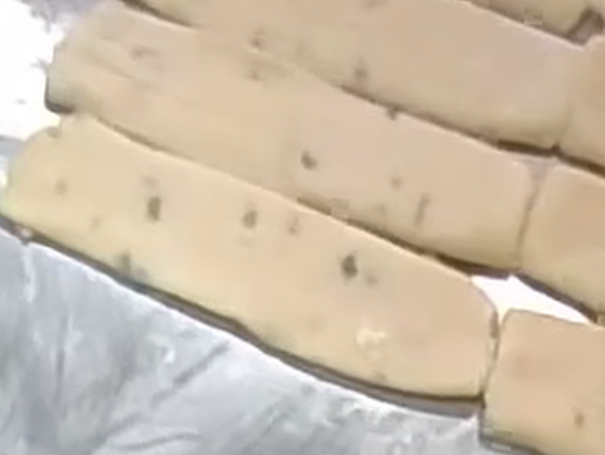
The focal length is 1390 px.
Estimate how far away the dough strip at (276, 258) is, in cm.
53.1
